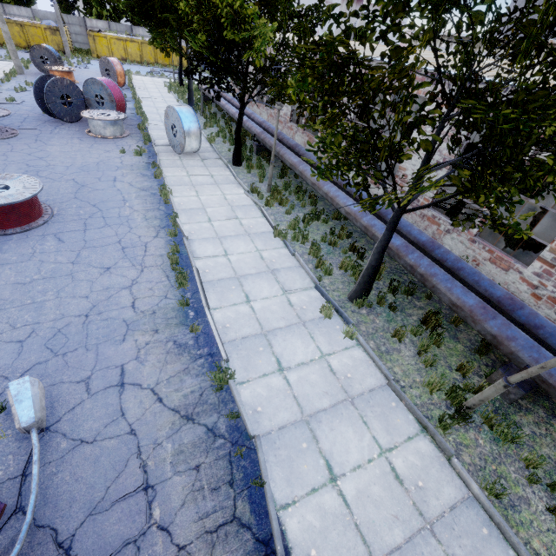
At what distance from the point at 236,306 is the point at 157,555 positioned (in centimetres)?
436

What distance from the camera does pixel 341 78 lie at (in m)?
3.79

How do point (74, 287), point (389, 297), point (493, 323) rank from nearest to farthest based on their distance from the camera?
point (493, 323)
point (74, 287)
point (389, 297)

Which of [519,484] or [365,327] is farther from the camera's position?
[365,327]

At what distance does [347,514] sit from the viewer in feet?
13.2

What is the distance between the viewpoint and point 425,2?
156 inches

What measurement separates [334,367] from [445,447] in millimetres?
2278

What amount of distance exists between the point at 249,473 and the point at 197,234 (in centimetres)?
671

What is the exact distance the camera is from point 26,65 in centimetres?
2441

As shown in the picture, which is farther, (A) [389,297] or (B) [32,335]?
(A) [389,297]

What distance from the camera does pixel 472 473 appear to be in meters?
4.68

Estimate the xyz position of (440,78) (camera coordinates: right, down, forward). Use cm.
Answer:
(262, -321, 447)

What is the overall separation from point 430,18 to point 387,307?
5793 mm

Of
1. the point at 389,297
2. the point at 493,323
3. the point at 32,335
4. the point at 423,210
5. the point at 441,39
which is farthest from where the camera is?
the point at 423,210

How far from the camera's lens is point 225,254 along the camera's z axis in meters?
8.29

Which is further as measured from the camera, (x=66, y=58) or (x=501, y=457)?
(x=66, y=58)

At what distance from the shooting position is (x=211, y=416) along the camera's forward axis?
4.78 m

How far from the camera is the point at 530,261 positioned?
403 inches

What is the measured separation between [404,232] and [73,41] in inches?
2156

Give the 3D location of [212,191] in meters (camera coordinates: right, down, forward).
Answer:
(-2.69, -3.54, 11.38)

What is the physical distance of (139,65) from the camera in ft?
121

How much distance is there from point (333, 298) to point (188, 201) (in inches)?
262

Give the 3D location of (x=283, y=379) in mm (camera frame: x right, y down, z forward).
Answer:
(112, 2001, 5496)
